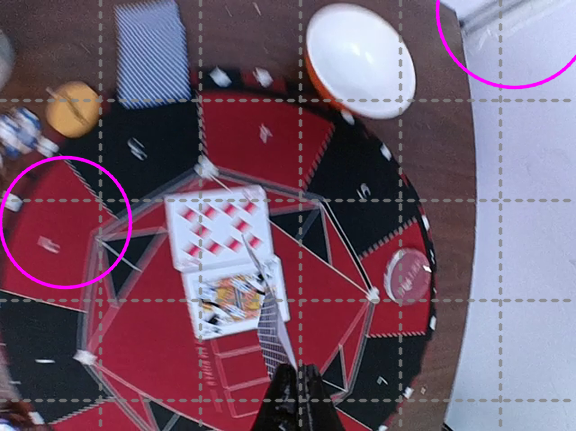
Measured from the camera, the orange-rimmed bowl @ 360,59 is 11.4 inches away.
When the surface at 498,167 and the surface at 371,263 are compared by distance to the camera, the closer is the surface at 371,263.
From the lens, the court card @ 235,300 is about 10.2 inches away.
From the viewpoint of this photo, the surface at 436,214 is 13.6 inches away.
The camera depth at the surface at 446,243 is 13.8 inches.
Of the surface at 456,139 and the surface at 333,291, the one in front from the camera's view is the surface at 333,291.
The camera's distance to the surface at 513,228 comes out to 14.4 inches.
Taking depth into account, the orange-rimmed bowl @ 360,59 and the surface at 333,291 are 9.5 inches apart.
